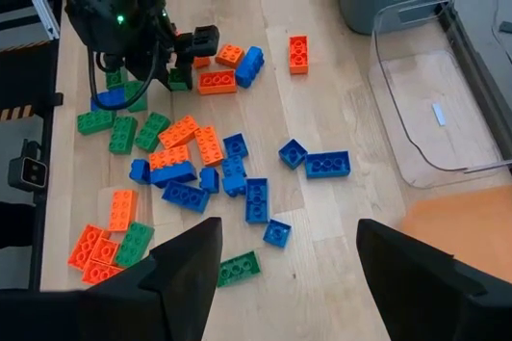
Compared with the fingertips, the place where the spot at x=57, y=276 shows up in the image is lower.
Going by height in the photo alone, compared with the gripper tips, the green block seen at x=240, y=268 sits lower.
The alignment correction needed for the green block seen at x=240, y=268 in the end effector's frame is 0.044 m left and 0.212 m down.
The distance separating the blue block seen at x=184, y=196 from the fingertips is 0.388 m.
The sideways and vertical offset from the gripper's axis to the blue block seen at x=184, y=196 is 0.133 m left and 0.140 m down.
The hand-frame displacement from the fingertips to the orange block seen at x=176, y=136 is 0.154 m left, 0.063 m down and 0.400 m forward.
